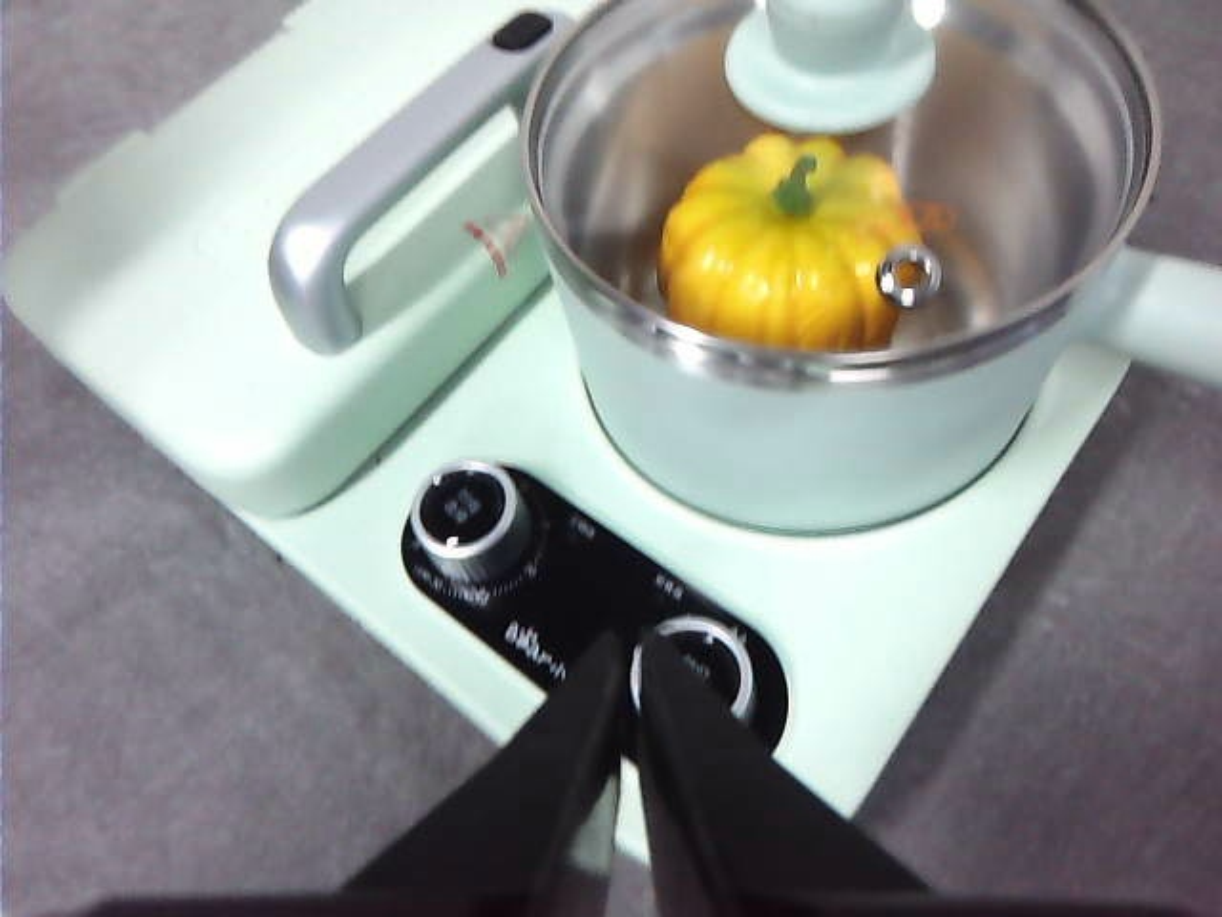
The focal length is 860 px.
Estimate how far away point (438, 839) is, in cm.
7.3
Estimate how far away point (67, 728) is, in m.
0.321
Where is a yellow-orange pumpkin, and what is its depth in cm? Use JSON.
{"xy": [789, 241], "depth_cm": 25.0}
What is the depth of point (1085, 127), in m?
0.227
